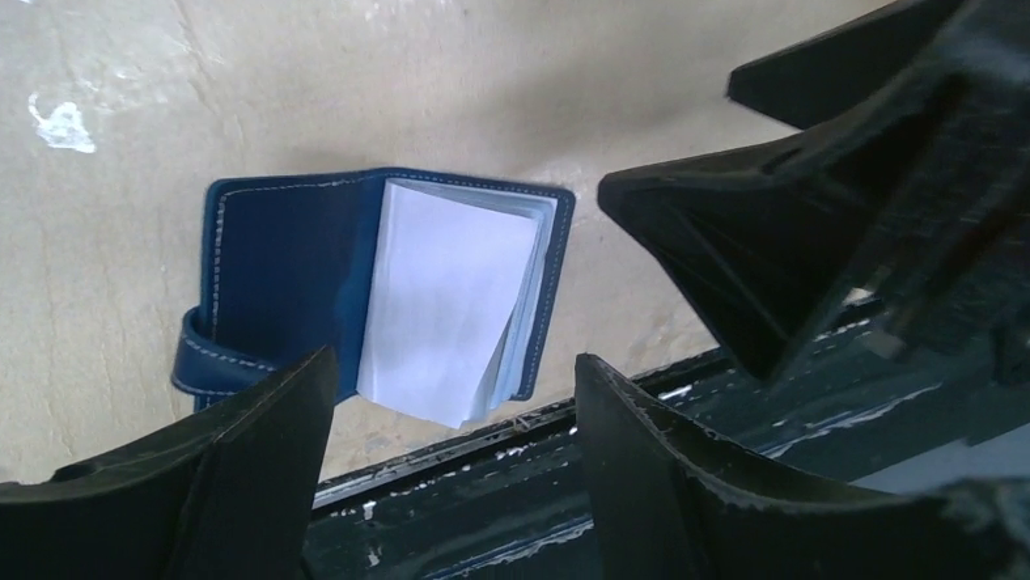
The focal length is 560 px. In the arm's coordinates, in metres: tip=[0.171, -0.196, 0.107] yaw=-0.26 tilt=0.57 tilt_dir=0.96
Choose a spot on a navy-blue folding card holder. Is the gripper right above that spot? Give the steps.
Navy-blue folding card holder: pixel (292, 225)
Where the gripper would land: (417, 269)
Gap right in the picture: about -0.043 m
Gap up in the picture: about 0.026 m
Picture right, in the arm's axes = (cos(yaw), sin(yaw)) = (cos(-0.26), sin(-0.26)) = (0.966, -0.257)
Picture up, in the arm's axes = (-sin(yaw), cos(yaw)) = (0.257, 0.966)
Move = gap right * picture right + gap up * picture up = -0.043 * (0.966, -0.257) + 0.026 * (0.257, 0.966) = (-0.035, 0.036) m
Target = tip + move = (0.171, -0.196) + (-0.035, 0.036) = (0.136, -0.160) m
Distance to move = sqrt((-0.035)^2 + 0.036^2) = 0.050 m
Lined up (within 0.02 m)? 0.050 >= 0.02, so no
